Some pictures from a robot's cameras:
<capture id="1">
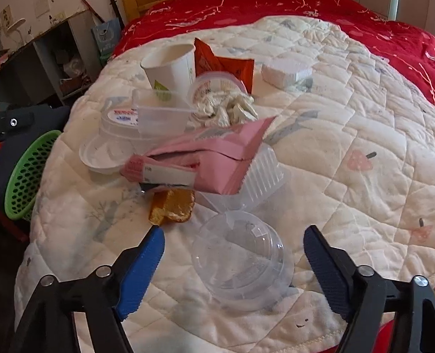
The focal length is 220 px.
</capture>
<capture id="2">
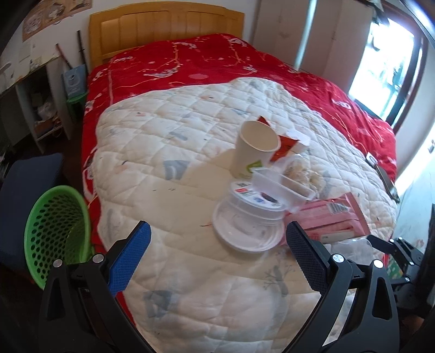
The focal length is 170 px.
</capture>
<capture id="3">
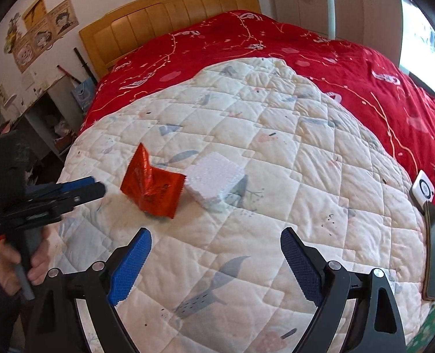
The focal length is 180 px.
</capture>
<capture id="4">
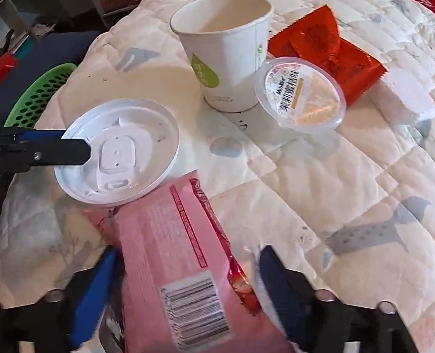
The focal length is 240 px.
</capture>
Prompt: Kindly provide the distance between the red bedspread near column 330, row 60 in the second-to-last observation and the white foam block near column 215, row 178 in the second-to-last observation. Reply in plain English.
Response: Straight-line distance, the red bedspread near column 330, row 60 in the second-to-last observation to the white foam block near column 215, row 178 in the second-to-last observation: 81 cm.

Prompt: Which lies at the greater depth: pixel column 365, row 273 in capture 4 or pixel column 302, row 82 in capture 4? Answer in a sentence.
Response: For pixel column 365, row 273 in capture 4 versus pixel column 302, row 82 in capture 4, the deeper object is pixel column 302, row 82 in capture 4.

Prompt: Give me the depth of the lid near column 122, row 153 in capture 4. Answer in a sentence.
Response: The image puts the lid near column 122, row 153 in capture 4 at a depth of 17 cm.

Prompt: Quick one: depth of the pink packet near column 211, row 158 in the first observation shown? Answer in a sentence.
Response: The distance from the camera to the pink packet near column 211, row 158 in the first observation shown is 12 cm.

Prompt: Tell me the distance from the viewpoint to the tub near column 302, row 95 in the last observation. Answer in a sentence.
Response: From the look of it, the tub near column 302, row 95 in the last observation is 16 cm from the camera.

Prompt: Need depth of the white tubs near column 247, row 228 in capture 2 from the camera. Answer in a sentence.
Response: The range from the camera to the white tubs near column 247, row 228 in capture 2 is 20 cm.

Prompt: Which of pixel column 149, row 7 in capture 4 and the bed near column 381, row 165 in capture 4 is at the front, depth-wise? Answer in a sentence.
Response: Depth-wise, of pixel column 149, row 7 in capture 4 and the bed near column 381, row 165 in capture 4, the nearer is the bed near column 381, row 165 in capture 4.

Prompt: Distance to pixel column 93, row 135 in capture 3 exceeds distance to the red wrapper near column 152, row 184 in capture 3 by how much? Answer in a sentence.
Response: The depth of pixel column 93, row 135 in capture 3 exceeds that of the red wrapper near column 152, row 184 in capture 3 by 19 cm.

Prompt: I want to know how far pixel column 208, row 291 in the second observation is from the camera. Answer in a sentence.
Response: Seen from the camera, pixel column 208, row 291 in the second observation lies at a depth of 15 cm.

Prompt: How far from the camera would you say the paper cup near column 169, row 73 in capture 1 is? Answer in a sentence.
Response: The distance between the lens and the paper cup near column 169, row 73 in capture 1 is 22 cm.

